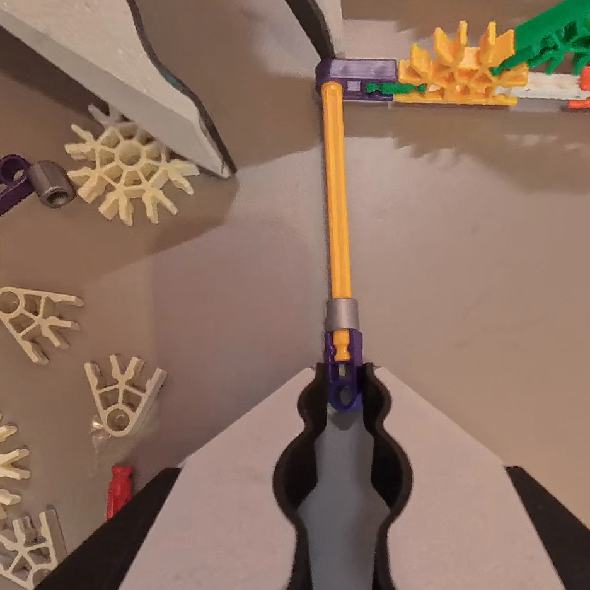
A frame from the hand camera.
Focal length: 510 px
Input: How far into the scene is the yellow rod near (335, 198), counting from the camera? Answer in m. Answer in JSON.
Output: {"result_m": 0.162}
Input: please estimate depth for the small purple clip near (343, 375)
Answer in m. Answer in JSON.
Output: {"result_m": 0.149}
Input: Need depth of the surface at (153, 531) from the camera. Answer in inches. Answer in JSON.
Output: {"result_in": 3.0}
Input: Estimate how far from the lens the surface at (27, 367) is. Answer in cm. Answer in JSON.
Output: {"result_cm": 16.1}
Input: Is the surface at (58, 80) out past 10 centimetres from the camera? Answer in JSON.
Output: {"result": true}
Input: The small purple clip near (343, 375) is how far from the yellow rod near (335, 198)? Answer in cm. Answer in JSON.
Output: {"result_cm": 5.3}
